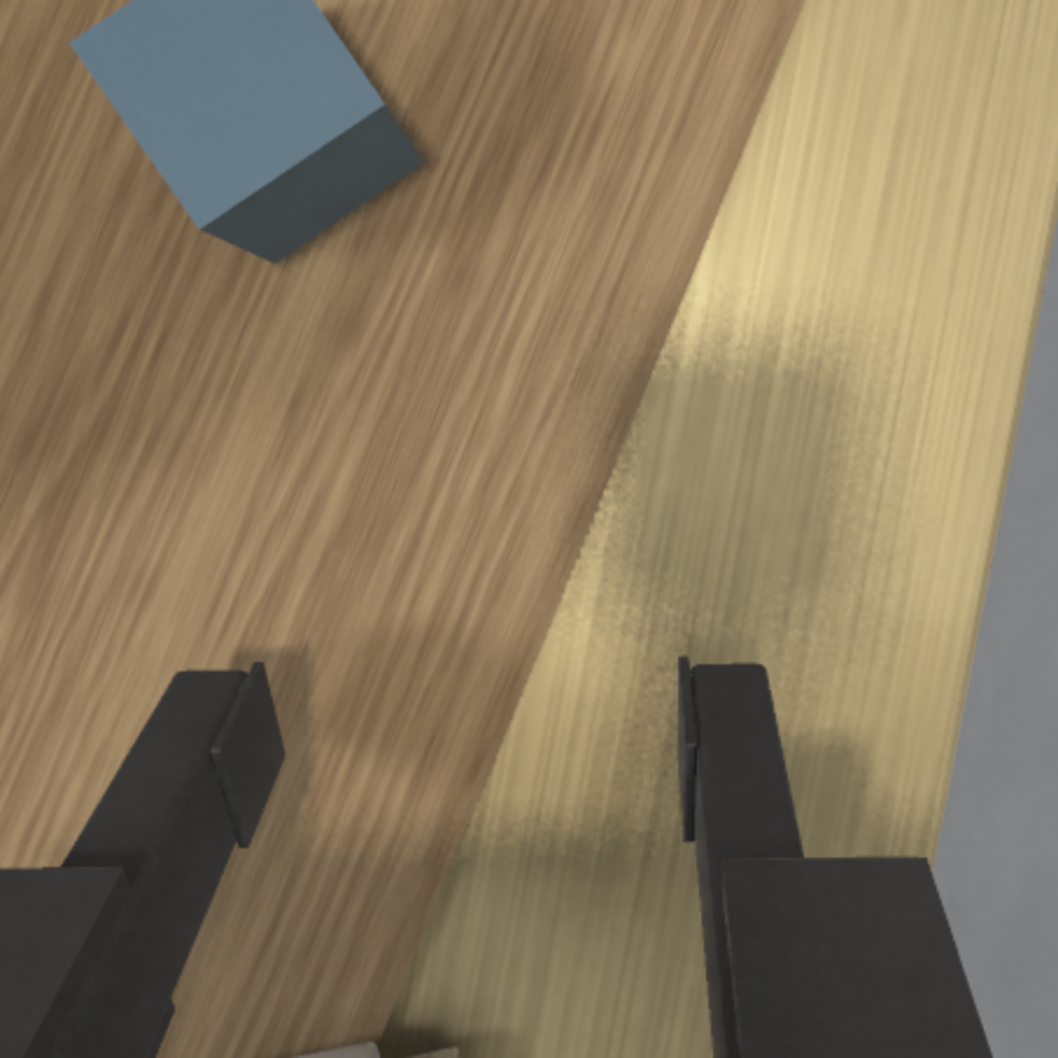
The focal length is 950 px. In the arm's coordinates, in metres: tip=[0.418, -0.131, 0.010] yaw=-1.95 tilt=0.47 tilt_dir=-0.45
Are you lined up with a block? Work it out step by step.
Block: at (248, 99)
Where the gripper would land: (488, 676)
Gap right in the picture: about -0.024 m
Gap up in the picture: about 0.077 m
Picture right, in the arm's axes = (cos(yaw), sin(yaw)) = (cos(-1.95), sin(-1.95)) = (-0.370, -0.929)
Picture up, in the arm's axes = (-sin(yaw), cos(yaw)) = (0.929, -0.370)
Move = gap right * picture right + gap up * picture up = -0.024 * (-0.370, -0.929) + 0.077 * (0.929, -0.370) = (0.080, -0.006) m
New position = tip + move = (0.418, -0.131) + (0.080, -0.006) = (0.498, -0.137) m
Length of the move = sqrt(0.080^2 + (-0.006)^2) = 0.080 m
Lined up (within 0.02 m)? 0.080 >= 0.02, so no
